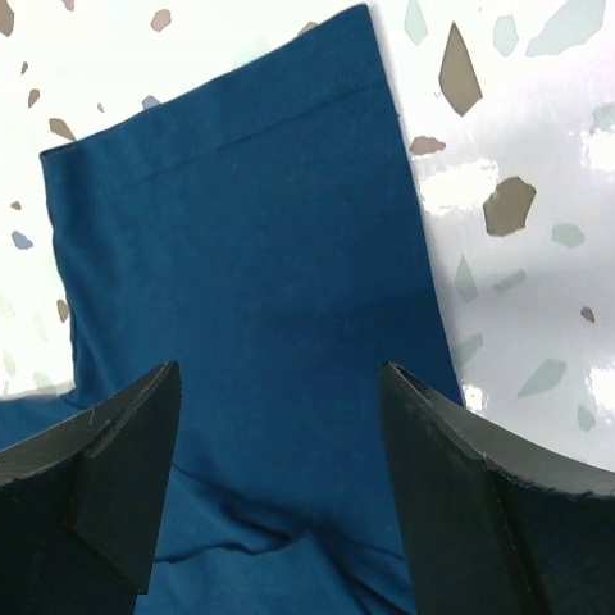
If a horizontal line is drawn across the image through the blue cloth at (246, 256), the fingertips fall below it.
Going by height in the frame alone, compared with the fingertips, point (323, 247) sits higher.
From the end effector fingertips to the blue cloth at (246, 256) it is 7.0 centimeters.
